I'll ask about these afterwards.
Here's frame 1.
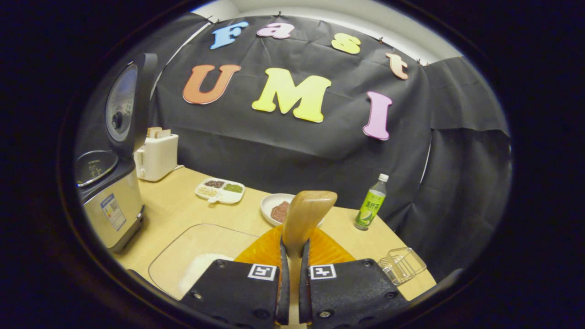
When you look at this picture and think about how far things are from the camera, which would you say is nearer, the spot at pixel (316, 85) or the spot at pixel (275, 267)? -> the spot at pixel (275, 267)
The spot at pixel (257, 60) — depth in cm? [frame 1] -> Somewhere near 54.8 centimetres.
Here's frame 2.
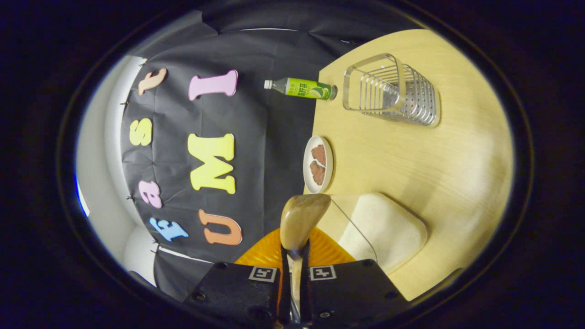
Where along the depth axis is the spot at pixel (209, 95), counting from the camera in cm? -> It's roughly 58.9 centimetres from the lens.
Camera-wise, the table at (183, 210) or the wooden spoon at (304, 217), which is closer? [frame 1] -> The nearer one is the wooden spoon.
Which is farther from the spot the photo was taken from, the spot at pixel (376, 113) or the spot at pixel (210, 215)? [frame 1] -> It's the spot at pixel (376, 113).
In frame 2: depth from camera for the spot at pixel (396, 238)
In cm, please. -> It's about 14.4 centimetres away.
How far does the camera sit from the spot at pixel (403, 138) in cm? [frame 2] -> The spot at pixel (403, 138) sits about 17.4 centimetres away.
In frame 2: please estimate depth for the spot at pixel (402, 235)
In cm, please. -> The spot at pixel (402, 235) sits about 13.6 centimetres away.
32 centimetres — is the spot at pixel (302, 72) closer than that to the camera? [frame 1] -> no
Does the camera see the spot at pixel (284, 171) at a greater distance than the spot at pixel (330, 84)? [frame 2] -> yes
